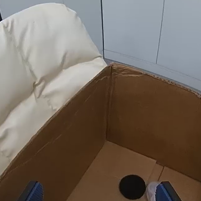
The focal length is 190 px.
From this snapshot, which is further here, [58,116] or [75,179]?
[75,179]

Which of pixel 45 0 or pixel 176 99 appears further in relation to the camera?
pixel 45 0

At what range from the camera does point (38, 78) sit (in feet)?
1.316

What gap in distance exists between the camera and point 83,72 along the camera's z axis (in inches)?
17.47

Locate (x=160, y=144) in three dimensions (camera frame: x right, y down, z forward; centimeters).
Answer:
(12.2, 8.8, 36.8)

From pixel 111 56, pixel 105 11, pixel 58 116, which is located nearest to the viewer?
pixel 58 116

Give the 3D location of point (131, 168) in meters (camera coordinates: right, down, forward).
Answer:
(0.069, 0.148, 0.394)

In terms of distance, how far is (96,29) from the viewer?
51.01 inches

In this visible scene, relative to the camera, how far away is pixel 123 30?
128.1cm

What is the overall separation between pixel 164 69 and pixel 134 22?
0.388 m

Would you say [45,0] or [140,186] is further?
[45,0]

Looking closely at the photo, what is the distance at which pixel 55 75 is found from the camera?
16.76 inches

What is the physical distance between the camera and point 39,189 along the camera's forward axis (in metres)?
0.101

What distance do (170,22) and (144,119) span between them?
3.103 feet

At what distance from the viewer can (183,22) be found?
1.011 meters

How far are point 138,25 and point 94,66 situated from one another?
2.936ft

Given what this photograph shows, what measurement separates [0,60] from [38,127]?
0.530 ft

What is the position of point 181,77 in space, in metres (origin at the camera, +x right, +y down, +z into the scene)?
(0.564, -0.176, 1.256)

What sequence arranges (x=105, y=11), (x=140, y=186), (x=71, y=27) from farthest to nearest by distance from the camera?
(x=105, y=11) → (x=71, y=27) → (x=140, y=186)

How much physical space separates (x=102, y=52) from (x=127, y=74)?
1.225m

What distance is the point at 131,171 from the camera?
390mm

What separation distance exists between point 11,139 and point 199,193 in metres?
0.420

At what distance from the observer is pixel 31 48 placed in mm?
375
